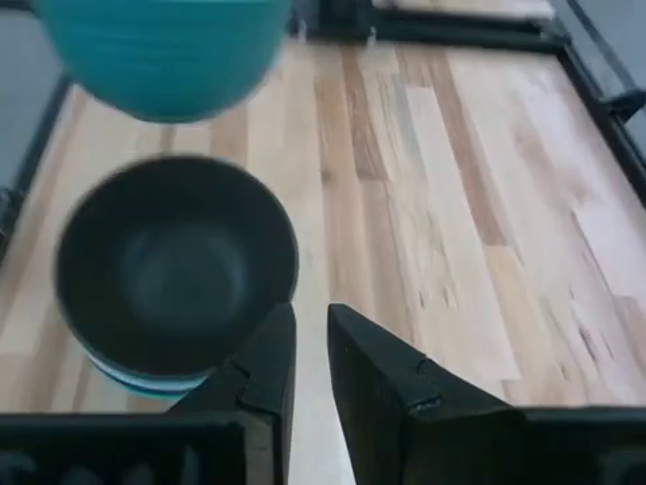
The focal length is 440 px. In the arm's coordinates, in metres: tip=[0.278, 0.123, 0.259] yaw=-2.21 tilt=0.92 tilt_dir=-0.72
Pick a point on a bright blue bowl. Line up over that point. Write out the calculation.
Bright blue bowl: pixel (168, 58)
Going straight down, the gripper lands at: (246, 453)
Offset right in the image: about -0.057 m
Offset up in the image: about 0.152 m
Image right, in the arm's axes = (cos(yaw), sin(yaw)) = (cos(-2.21), sin(-2.21)) = (-0.597, -0.803)
Image up, in the arm's axes = (-sin(yaw), cos(yaw)) = (0.803, -0.597)
Move = offset right * image right + offset up * image up = -0.057 * (-0.597, -0.803) + 0.152 * (0.803, -0.597) = (0.156, -0.045) m
Goal = tip + move = (0.278, 0.123) + (0.156, -0.045) = (0.434, 0.078) m
Length of the move = sqrt(0.156^2 + (-0.045)^2) = 0.162 m
Lined up already (within 0.02 m)? 0.162 >= 0.02, so no
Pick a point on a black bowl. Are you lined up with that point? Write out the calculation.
Black bowl: pixel (178, 262)
Going straight down, the gripper lands at: (246, 453)
Offset right in the image: about -0.059 m
Offset up in the image: about 0.117 m
Image right, in the arm's axes = (cos(yaw), sin(yaw)) = (cos(-2.21), sin(-2.21)) = (-0.597, -0.803)
Image up, in the arm's axes = (-sin(yaw), cos(yaw)) = (0.803, -0.597)
Move = offset right * image right + offset up * image up = -0.059 * (-0.597, -0.803) + 0.117 * (0.803, -0.597) = (0.129, -0.022) m
Goal = tip + move = (0.278, 0.123) + (0.129, -0.022) = (0.407, 0.101) m
Length of the move = sqrt(0.129^2 + (-0.022)^2) = 0.131 m
Lined up (within 0.02 m)? 0.131 >= 0.02, so no
